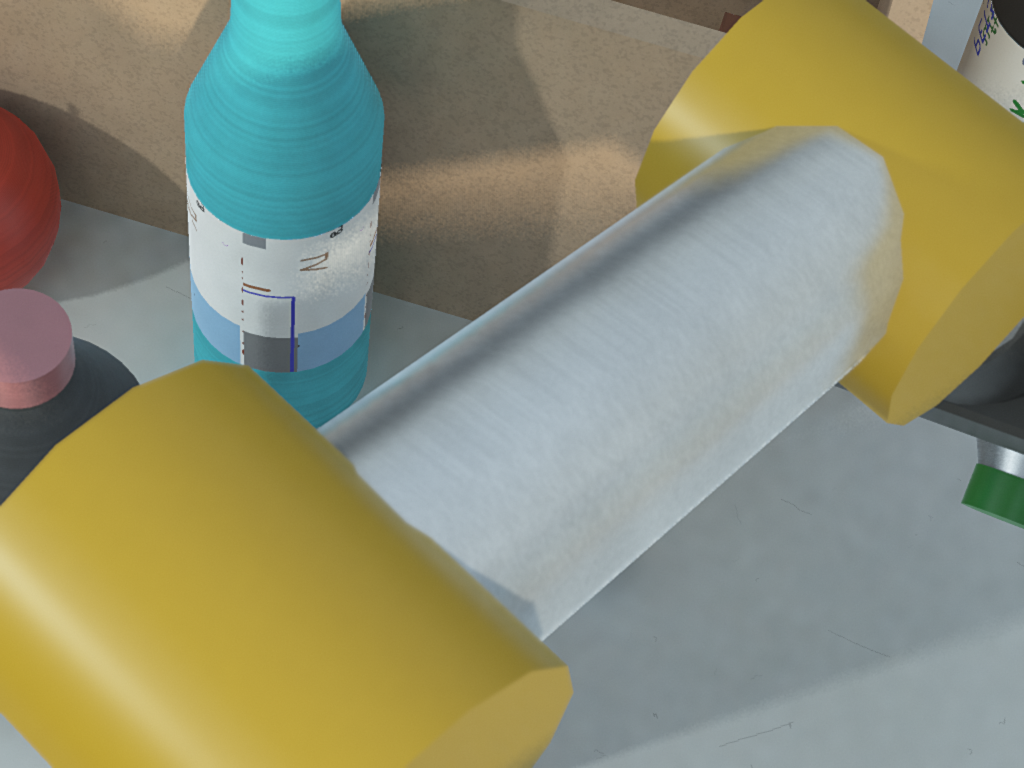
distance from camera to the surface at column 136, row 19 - 78.5 cm.
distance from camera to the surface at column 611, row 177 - 78.0 cm.
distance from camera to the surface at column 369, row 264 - 78.6 cm.
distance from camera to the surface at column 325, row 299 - 77.5 cm.
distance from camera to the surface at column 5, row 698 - 37.6 cm.
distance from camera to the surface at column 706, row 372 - 43.9 cm.
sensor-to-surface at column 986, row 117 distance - 50.4 cm.
